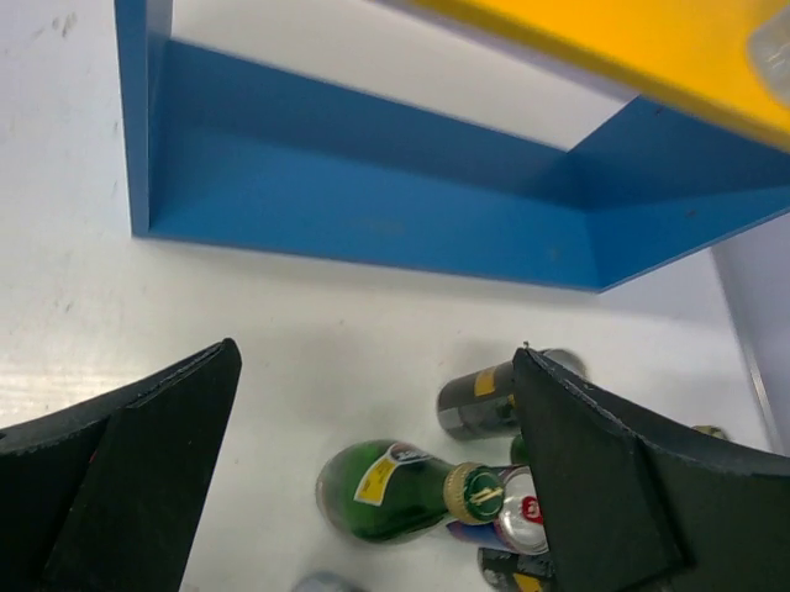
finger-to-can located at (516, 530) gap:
20.1 cm
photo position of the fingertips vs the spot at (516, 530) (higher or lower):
higher
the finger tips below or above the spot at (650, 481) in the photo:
above
